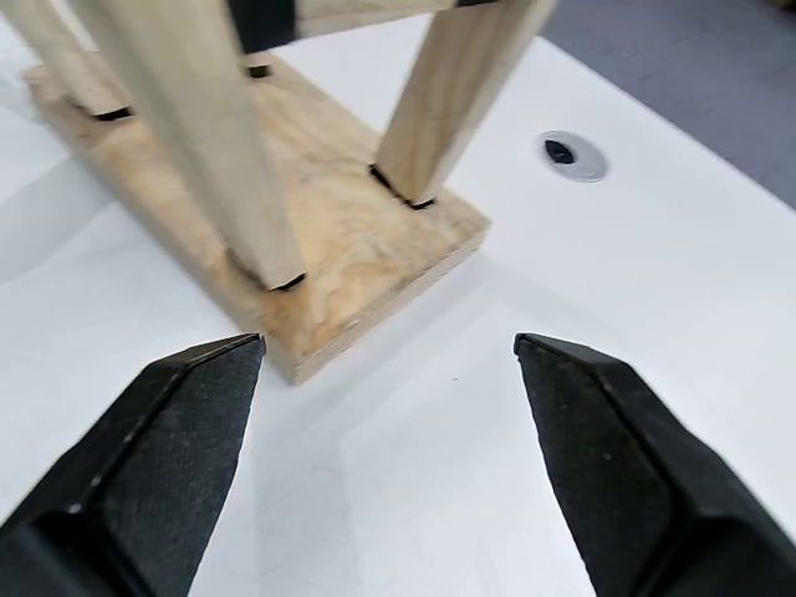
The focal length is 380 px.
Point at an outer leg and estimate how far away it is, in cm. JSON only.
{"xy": [81, 75], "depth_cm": 18.0}
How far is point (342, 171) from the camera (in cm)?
21.1
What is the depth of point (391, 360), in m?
0.186
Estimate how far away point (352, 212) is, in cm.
19.8
